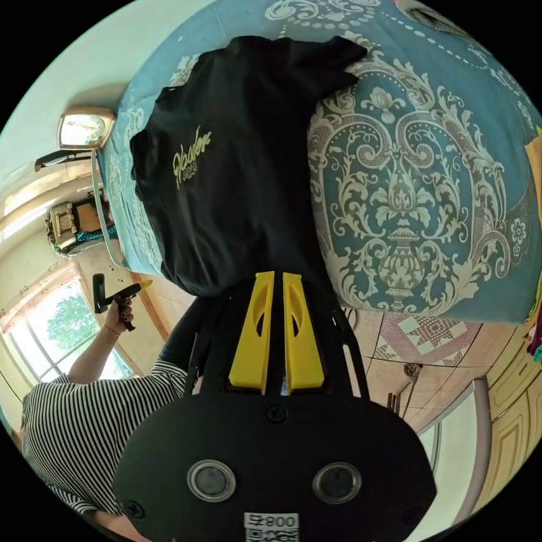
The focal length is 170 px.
I want the one farther from the camera, the spot at pixel x=413, y=211 or the spot at pixel x=322, y=191.

spot at pixel x=322, y=191

How far back from the lens is the spot at pixel x=152, y=343 (centimetres)? Leave out the unit.

287.2

What margin of depth does the spot at pixel x=324, y=258 have over the spot at pixel x=365, y=245 (centimetres)? Leave out the unit.

4.2

